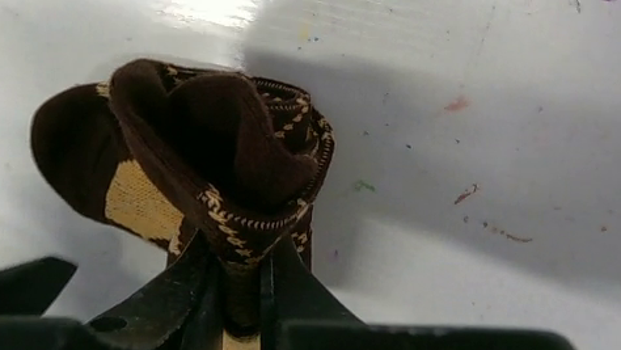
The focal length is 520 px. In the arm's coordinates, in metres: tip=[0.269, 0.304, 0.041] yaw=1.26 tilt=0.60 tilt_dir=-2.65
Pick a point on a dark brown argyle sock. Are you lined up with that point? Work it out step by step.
Dark brown argyle sock: pixel (260, 160)
Where the gripper would land if it went straight down: (291, 183)
Gap right in the image ≈ 0.010 m, ignoring height (the point only appears left of the landing spot because of the viewpoint)
Gap up in the image ≈ 0.030 m
Image right, in the arm's axes = (cos(yaw), sin(yaw)) = (cos(1.26), sin(1.26)) = (0.306, 0.952)
Image up, in the arm's axes = (-sin(yaw), cos(yaw)) = (-0.952, 0.306)
Move = gap right × image right + gap up × image up = 0.010 × (0.306, 0.952) + 0.030 × (-0.952, 0.306) = (-0.025, 0.019) m
New position = tip + move = (0.269, 0.304) + (-0.025, 0.019) = (0.244, 0.323) m
Distance to move = √((-0.025)² + 0.019²) = 0.031 m
Lined up (within 0.02 m)? 0.031 ≥ 0.02, so no
